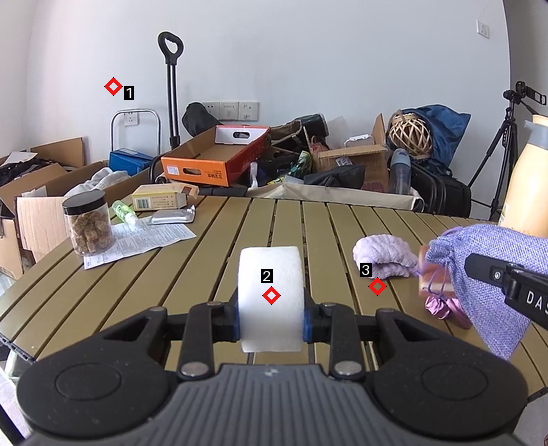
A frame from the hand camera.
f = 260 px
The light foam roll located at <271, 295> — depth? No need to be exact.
0.11 m
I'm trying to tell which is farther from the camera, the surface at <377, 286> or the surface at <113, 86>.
the surface at <113, 86>
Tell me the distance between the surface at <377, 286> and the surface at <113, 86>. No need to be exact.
1.44 m
